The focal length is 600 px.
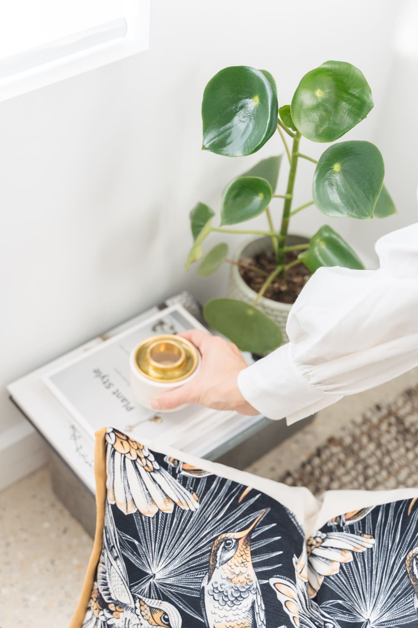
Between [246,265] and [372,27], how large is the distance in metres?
0.54

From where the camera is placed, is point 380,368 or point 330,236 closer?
point 380,368

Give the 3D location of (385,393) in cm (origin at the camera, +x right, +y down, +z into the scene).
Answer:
(45, 20, 153)

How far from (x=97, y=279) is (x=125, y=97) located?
14.0 inches

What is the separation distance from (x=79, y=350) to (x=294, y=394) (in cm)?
50

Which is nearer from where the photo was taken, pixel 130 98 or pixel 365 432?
pixel 130 98

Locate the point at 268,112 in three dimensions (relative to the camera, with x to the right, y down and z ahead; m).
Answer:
(0.08, -0.28, 0.84)

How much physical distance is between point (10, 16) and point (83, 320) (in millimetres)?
563

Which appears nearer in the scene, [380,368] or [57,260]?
[380,368]

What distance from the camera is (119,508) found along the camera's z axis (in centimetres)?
84

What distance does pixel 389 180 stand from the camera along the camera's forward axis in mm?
1484

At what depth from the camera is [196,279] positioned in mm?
1355

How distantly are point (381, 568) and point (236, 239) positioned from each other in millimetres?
766

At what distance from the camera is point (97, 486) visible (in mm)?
850

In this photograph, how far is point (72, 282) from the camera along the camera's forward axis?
108 cm

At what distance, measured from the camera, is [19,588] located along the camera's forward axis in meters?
1.17

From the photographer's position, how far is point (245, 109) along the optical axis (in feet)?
2.84

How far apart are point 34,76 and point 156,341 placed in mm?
475

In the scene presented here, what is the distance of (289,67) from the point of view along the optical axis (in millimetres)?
1104

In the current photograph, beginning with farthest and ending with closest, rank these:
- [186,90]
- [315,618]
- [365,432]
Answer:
[365,432], [186,90], [315,618]

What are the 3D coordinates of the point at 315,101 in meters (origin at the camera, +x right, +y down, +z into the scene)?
(0.15, -0.29, 0.83)

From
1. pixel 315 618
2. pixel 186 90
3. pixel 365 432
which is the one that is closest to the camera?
pixel 315 618

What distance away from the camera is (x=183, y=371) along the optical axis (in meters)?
1.02
